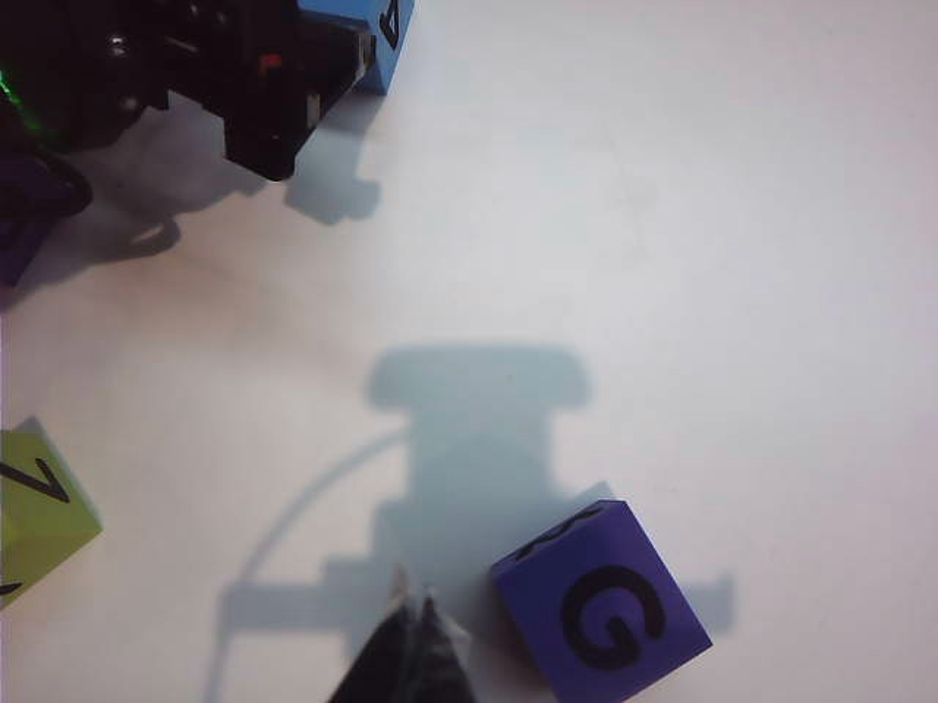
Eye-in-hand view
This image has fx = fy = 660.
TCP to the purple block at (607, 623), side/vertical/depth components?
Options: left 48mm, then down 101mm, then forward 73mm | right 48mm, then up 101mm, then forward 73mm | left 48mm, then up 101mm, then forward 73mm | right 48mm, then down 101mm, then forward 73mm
right 48mm, then down 101mm, then forward 73mm
